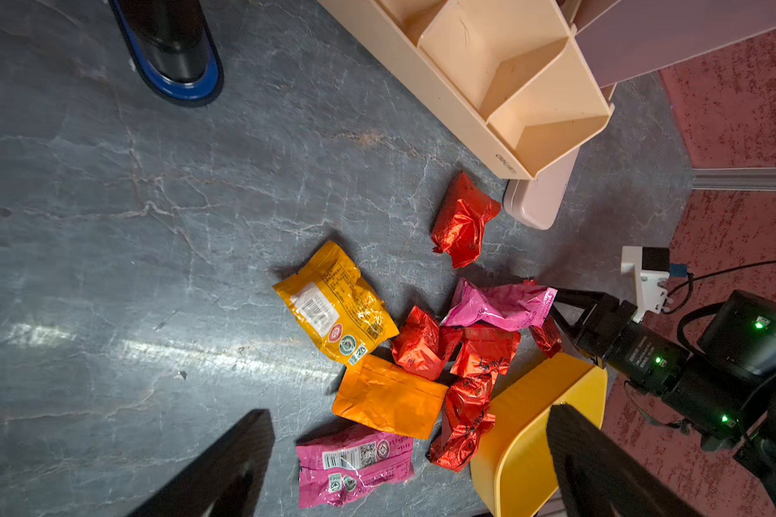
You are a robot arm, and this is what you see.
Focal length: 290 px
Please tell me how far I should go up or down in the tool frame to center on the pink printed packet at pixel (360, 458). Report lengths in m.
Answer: Down by 0.181 meters.
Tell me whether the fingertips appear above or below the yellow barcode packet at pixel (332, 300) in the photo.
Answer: Below.
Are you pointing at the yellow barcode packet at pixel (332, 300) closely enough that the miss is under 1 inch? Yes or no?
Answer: No.
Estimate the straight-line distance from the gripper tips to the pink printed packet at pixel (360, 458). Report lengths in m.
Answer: Approx. 0.209 meters.
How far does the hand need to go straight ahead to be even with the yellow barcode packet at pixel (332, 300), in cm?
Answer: Approx. 11.7 centimeters.
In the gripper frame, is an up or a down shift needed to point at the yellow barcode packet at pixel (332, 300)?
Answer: Down.
